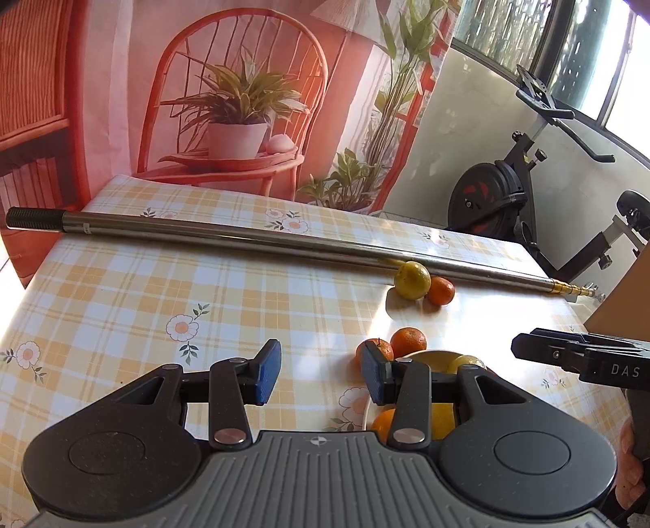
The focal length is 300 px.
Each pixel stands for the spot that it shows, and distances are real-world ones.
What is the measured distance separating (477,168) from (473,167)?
45 mm

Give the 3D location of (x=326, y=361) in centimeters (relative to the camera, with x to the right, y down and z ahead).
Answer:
(0.7, 8.0, 27.7)

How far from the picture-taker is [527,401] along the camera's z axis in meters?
0.065

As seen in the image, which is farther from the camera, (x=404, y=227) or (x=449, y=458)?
(x=404, y=227)

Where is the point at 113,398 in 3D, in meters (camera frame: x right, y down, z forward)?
(-0.057, 0.034, 0.066)

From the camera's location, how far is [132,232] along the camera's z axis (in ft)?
1.031

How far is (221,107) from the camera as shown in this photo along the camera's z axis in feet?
1.644

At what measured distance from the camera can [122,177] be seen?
43.2 centimetres

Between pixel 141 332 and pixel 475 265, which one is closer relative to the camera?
pixel 141 332

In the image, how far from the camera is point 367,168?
3.073ft

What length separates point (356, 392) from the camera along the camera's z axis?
25.9 centimetres

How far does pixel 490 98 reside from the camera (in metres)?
1.181

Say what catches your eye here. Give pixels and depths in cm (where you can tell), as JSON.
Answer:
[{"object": "bowl", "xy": [410, 358]}, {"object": "exercise bike", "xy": [508, 195], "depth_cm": 107.0}, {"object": "long metal pole", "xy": [244, 240], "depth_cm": 34.6}]

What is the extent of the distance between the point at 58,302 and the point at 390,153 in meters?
0.997

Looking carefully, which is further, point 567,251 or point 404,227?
point 567,251

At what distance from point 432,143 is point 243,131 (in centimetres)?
113.5

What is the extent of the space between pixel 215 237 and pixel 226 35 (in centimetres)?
38.7

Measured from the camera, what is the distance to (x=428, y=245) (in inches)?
19.61
